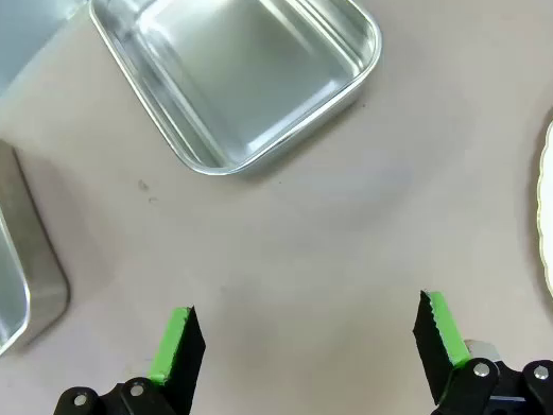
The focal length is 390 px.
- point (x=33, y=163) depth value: 11.2 in.
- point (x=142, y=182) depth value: 10.4 in.
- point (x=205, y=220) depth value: 9.9 in.
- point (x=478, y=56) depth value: 8.9 in.
